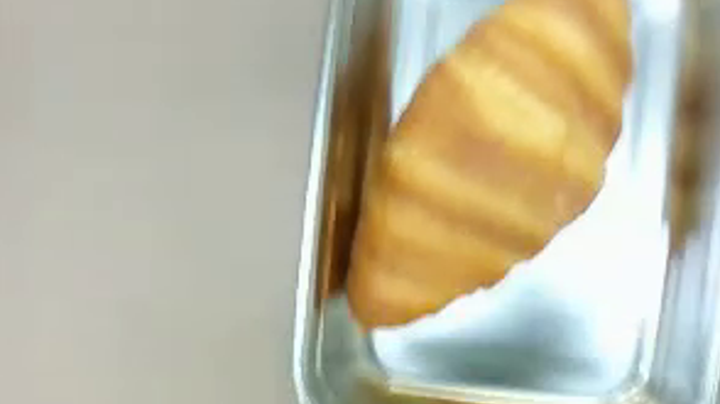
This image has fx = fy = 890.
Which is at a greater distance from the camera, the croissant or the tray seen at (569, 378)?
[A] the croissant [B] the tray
B
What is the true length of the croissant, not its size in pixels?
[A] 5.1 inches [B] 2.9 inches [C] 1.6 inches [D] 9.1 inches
A
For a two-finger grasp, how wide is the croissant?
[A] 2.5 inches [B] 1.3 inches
A
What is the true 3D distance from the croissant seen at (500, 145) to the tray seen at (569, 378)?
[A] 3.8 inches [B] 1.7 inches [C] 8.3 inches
A
